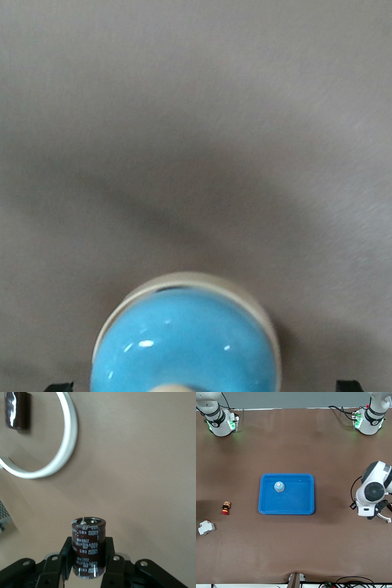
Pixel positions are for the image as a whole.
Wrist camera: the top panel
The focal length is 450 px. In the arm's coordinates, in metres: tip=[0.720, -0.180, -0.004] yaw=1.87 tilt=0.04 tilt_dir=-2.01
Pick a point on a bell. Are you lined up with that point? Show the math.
Bell: pixel (185, 376)
Where the gripper would land: (204, 390)
Offset right in the picture ≈ -0.002 m
Offset up in the picture ≈ 0.021 m
Picture right, in the arm's axes = (cos(yaw), sin(yaw)) = (cos(1.87), sin(1.87)) = (-0.295, 0.956)
Picture up, in the arm's axes = (-sin(yaw), cos(yaw)) = (-0.956, -0.295)
Move = offset right * picture right + offset up * picture up = -0.002 * (-0.295, 0.956) + 0.021 * (-0.956, -0.295) = (-0.019, -0.008) m
Target = tip + move = (0.720, -0.180) + (-0.019, -0.008) = (0.701, -0.188) m
Distance to move = sqrt((-0.019)^2 + (-0.008)^2) = 0.021 m
Lined up (within 0.02 m)? 0.021 >= 0.02, so no
